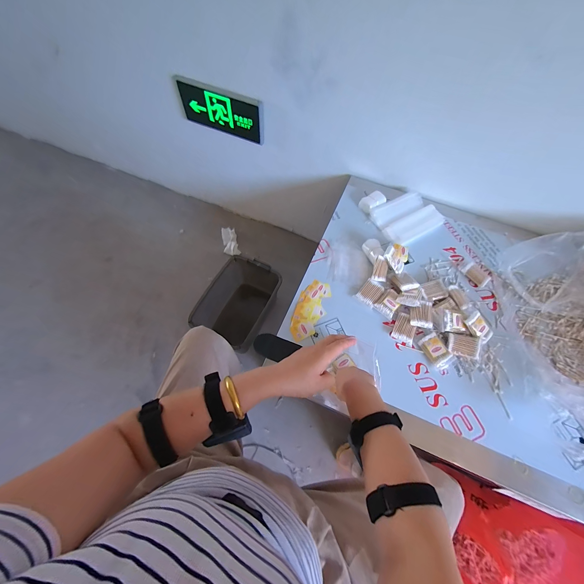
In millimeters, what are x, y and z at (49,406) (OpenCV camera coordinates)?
(-983, 467, 1057)

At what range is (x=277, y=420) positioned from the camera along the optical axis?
100.0 cm

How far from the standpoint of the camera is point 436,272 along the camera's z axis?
2.566ft

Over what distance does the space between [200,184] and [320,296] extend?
149.6cm

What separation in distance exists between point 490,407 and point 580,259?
511 millimetres

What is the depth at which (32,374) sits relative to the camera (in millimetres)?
1049

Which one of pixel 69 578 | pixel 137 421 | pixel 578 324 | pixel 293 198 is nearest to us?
pixel 69 578

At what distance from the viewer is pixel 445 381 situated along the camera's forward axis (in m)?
0.647

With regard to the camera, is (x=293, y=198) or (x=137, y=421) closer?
(x=137, y=421)

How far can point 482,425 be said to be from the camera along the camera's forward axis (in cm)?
60.8

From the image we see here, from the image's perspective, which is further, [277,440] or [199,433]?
[277,440]

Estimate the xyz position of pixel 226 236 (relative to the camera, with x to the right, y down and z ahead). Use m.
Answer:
(-0.333, -0.278, 1.317)

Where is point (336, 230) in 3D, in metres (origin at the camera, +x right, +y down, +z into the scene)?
(0.144, -0.201, 0.846)

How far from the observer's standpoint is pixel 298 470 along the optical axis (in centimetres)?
93.2

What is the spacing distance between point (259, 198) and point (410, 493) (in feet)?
4.311

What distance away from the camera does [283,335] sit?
2.290 ft

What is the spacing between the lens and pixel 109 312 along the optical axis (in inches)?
44.98

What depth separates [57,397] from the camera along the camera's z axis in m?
1.064

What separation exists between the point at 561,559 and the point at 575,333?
2.005 feet

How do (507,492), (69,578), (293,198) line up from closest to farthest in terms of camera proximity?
(69,578) → (507,492) → (293,198)

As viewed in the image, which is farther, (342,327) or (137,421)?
(342,327)

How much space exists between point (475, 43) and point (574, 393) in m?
1.086

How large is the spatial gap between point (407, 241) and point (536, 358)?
436 mm
